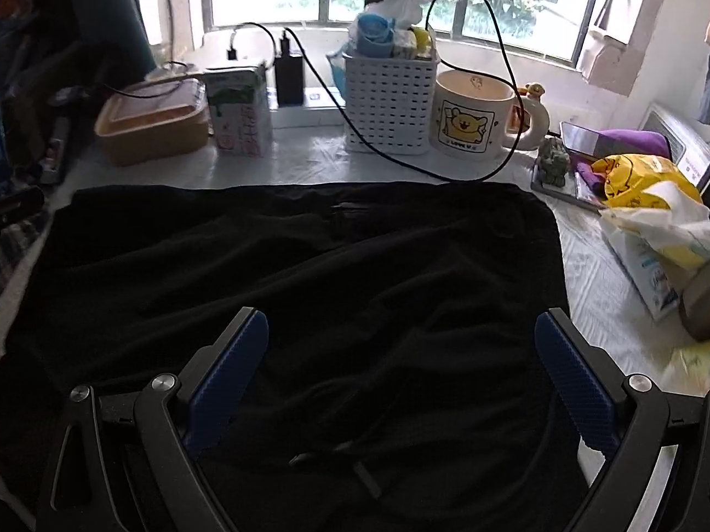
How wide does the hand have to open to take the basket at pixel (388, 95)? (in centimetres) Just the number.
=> 9.4
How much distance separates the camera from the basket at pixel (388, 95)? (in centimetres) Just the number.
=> 34.6
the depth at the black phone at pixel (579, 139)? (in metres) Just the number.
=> 0.423
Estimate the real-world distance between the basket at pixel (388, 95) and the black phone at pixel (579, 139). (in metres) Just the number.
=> 0.280
